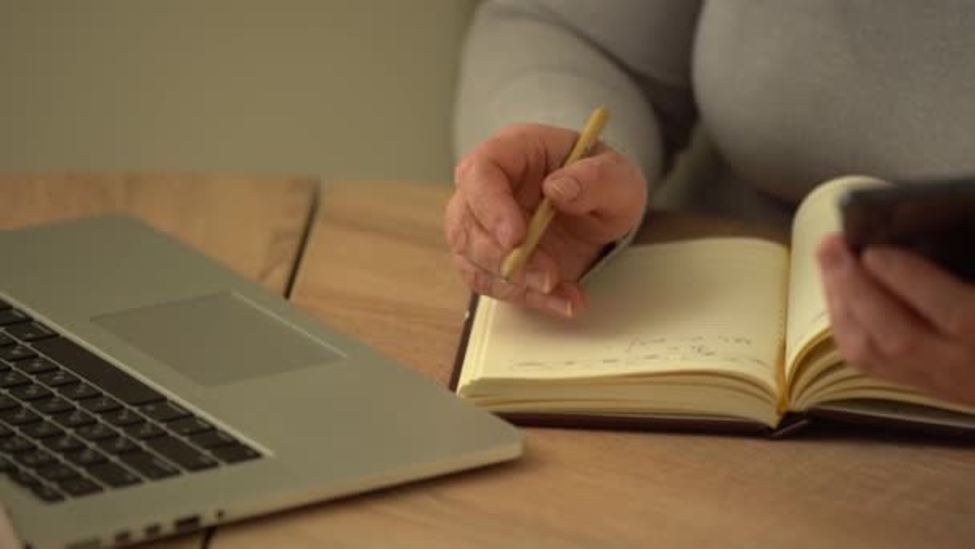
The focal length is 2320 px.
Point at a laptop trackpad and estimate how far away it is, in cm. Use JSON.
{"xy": [217, 337], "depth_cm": 100.6}
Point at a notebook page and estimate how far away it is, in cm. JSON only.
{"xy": [653, 318], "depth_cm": 104.1}
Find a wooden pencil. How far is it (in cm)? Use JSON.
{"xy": [546, 204], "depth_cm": 103.3}
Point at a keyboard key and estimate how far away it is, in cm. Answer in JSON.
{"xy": [98, 371], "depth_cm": 96.1}
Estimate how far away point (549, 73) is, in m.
1.26
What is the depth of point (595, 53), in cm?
131.3
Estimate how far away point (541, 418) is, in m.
0.98
